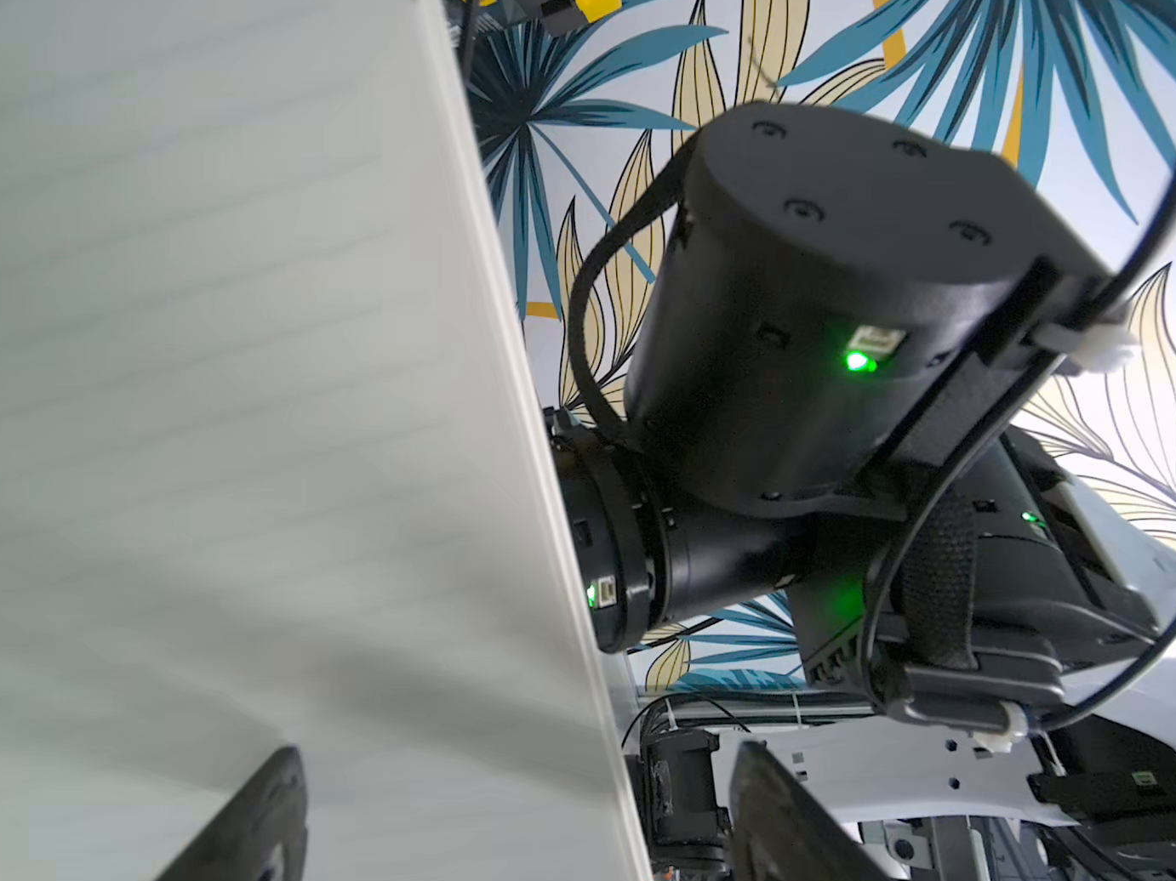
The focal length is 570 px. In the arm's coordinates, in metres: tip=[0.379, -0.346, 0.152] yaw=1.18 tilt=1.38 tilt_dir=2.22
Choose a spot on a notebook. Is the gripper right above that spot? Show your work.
Notebook: pixel (130, 496)
Going straight down, the gripper lands at: (411, 769)
Gap right in the picture ≈ -0.055 m
Gap up in the picture ≈ 0.028 m
Picture right, in the arm's axes = (cos(yaw), sin(yaw)) = (cos(1.18), sin(1.18)) = (0.381, 0.925)
Picture up, in the arm's axes = (-sin(yaw), cos(yaw)) = (-0.925, 0.381)
Move = gap right * picture right + gap up * picture up = -0.055 * (0.381, 0.925) + 0.028 * (-0.925, 0.381) = (-0.047, -0.040) m
Target = tip + move = (0.379, -0.346) + (-0.047, -0.040) = (0.332, -0.386) m
Distance to move = sqrt((-0.047)^2 + (-0.040)^2) = 0.062 m
Lined up (within 0.02 m)? 0.062 >= 0.02, so no
